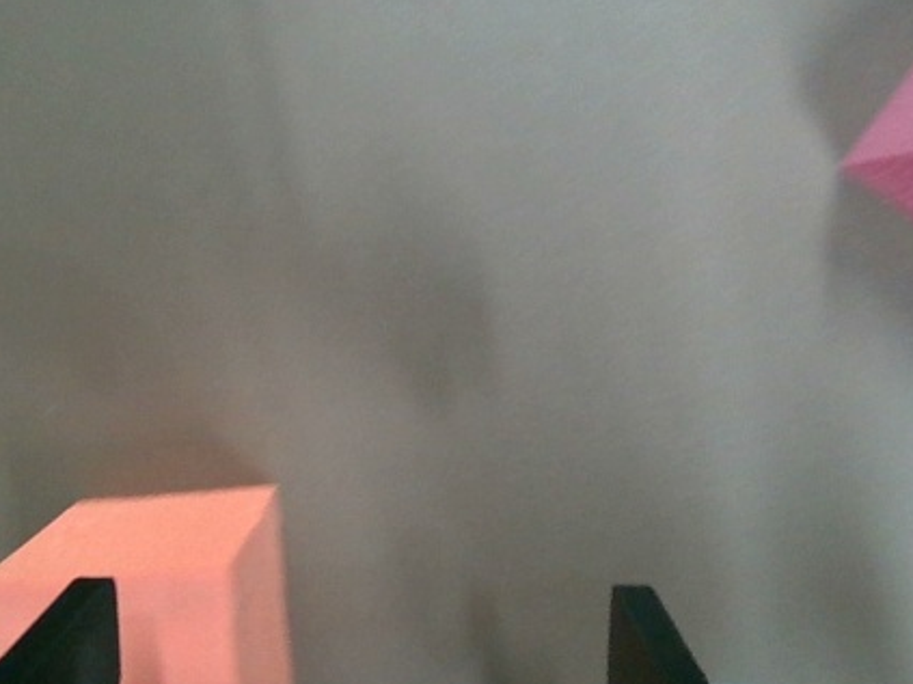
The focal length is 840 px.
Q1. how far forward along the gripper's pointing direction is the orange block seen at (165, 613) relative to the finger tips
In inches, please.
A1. 0.7 inches

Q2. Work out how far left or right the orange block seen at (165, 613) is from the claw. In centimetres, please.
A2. left: 4.5 centimetres

